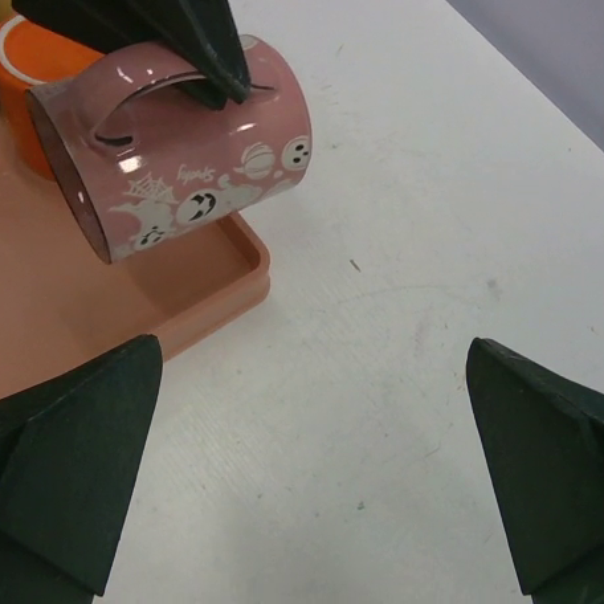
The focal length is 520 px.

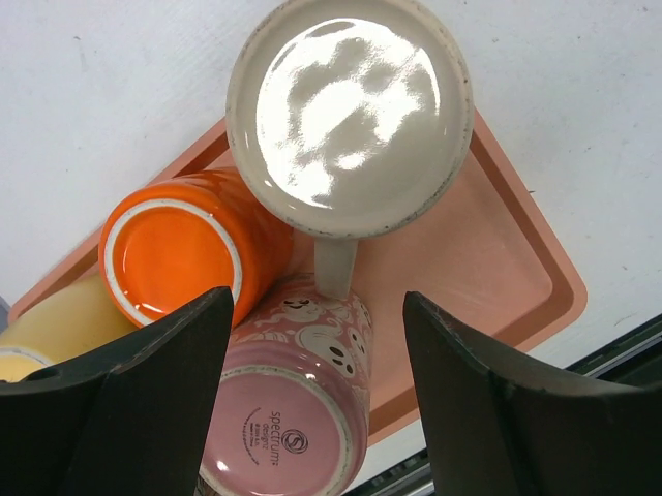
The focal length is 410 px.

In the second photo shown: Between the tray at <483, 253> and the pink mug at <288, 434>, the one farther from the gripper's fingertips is the tray.
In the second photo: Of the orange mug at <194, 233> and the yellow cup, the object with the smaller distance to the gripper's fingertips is the orange mug.
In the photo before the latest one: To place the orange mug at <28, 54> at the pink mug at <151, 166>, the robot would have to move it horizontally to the right in the image.
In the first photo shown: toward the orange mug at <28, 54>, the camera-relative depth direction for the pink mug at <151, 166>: farther
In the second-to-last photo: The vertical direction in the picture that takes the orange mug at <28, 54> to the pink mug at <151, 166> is down.
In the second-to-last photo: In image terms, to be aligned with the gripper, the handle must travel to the right.
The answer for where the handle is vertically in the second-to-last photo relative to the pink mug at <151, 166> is up.
